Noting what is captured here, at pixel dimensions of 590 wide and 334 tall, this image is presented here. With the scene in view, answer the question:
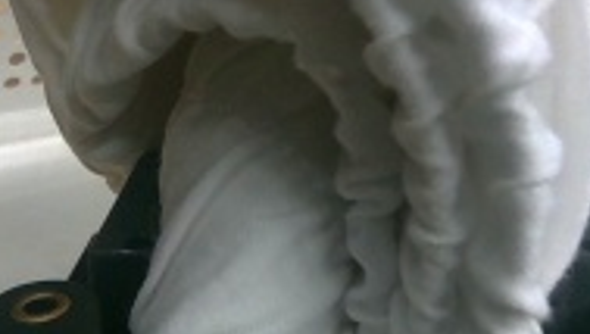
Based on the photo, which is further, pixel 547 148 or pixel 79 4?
pixel 79 4

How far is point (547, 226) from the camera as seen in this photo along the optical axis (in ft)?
0.205

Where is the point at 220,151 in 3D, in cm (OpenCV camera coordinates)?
(-0.8, -0.2, 7.2)

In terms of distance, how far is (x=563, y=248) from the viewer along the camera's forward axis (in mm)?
64

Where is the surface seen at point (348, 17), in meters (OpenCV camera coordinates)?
(0.005, -0.013, 0.061)

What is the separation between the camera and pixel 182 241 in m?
0.071

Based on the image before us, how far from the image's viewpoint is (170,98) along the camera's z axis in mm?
90

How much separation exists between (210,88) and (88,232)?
270mm

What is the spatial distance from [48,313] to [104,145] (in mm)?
31

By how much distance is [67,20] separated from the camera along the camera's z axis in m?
0.088

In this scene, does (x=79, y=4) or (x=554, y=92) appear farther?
(x=79, y=4)

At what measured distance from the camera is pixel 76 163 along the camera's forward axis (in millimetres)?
354

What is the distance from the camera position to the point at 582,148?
6.3 centimetres

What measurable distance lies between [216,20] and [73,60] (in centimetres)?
2.4

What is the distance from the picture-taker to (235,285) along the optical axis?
68 millimetres

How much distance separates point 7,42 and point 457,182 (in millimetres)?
308

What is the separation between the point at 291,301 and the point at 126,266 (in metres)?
0.020

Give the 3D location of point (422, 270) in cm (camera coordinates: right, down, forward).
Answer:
(1.2, 0.9, 6.2)

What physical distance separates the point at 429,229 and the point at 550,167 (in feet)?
0.038

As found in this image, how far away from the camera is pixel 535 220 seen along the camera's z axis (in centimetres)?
5.7
